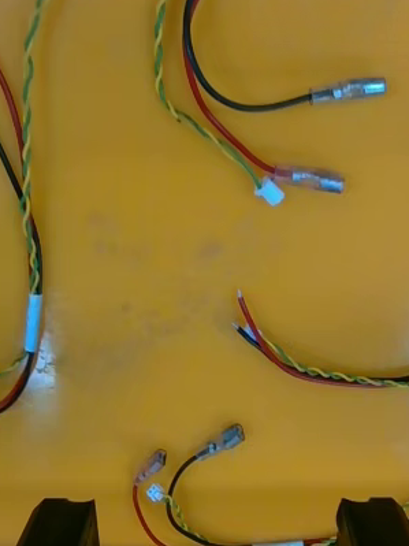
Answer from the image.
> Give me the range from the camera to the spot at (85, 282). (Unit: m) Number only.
0.188
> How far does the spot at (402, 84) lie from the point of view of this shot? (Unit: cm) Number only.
15.2
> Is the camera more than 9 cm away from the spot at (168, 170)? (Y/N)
Y
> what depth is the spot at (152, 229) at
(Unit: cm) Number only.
17.7
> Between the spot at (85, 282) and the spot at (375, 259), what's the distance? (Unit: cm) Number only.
9.9
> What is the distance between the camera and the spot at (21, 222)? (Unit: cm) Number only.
17.8
